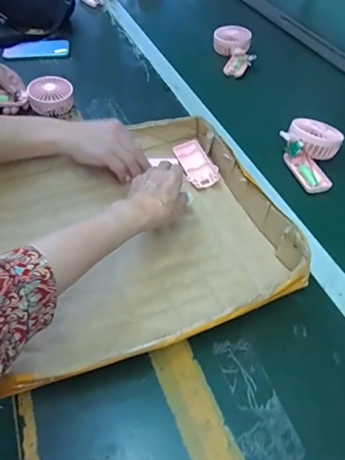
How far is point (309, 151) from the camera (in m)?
0.625
